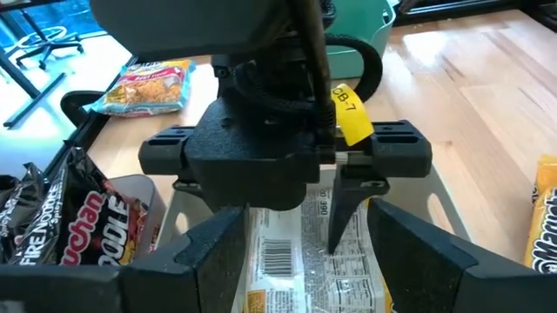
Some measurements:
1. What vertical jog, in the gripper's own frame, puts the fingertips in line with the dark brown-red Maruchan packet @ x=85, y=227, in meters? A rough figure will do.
Move the gripper 0.05 m down.
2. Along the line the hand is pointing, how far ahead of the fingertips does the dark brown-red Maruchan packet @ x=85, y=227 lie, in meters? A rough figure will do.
Estimated 0.06 m.
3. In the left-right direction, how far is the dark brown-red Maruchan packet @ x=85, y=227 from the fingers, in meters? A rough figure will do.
0.14 m to the left, approximately.
